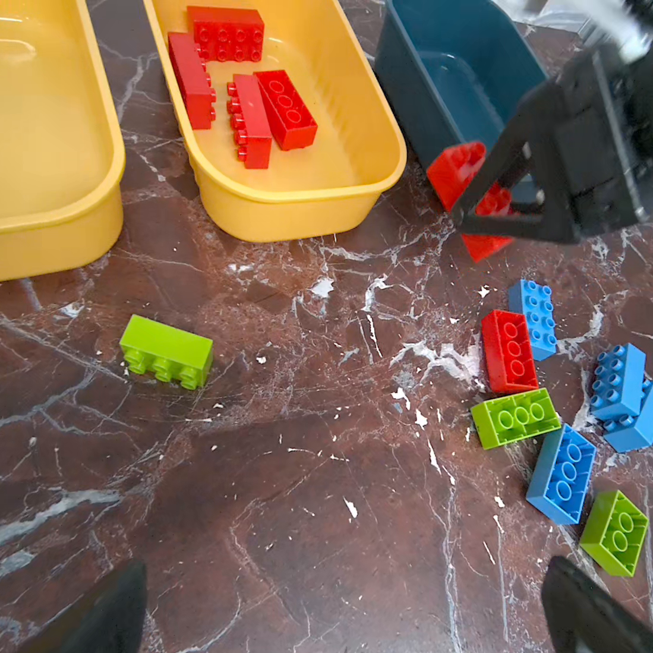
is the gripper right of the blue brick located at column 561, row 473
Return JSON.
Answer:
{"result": false}
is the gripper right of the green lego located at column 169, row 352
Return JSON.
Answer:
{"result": true}
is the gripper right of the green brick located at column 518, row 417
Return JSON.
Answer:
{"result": false}
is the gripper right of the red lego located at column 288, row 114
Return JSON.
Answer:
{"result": true}
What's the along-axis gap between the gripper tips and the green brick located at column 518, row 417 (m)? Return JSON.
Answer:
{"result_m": 0.202}
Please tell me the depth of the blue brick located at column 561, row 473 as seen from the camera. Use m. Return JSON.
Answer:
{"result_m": 0.303}
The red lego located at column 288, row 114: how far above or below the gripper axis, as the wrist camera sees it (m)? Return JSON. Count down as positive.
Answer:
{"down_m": -0.105}
